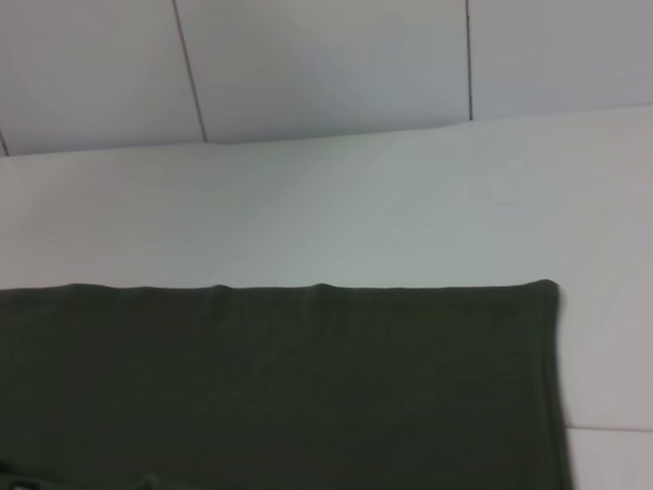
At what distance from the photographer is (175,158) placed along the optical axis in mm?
903

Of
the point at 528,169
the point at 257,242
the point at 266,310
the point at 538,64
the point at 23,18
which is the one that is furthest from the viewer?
the point at 23,18

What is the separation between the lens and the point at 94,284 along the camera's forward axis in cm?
54.9

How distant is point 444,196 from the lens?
0.627 m

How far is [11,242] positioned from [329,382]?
0.466 metres

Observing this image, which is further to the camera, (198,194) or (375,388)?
(198,194)

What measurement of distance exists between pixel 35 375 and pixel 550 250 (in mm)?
384

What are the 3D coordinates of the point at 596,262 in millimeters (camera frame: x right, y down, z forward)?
(198, 13, 464)

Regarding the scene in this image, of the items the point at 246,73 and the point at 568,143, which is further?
the point at 246,73

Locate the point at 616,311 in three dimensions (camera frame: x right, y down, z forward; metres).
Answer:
(0.184, 0.043, 0.401)

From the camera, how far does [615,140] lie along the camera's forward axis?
71.0cm

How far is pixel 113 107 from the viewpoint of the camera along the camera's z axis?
3.175 ft

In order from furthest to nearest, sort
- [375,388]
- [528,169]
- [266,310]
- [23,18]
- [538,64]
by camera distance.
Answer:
[23,18], [538,64], [528,169], [266,310], [375,388]

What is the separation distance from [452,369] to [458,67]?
21.25 inches

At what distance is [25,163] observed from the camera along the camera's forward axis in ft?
3.266

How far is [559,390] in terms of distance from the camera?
13.35 inches

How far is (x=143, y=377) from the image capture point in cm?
40.8

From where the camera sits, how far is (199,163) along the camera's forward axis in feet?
2.834

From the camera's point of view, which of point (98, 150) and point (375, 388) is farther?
point (98, 150)

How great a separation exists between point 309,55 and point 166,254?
38.7cm

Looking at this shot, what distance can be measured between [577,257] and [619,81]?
1.383ft

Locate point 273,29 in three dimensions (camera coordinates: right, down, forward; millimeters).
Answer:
(-70, -287, 843)

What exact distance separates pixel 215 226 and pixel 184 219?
0.051m
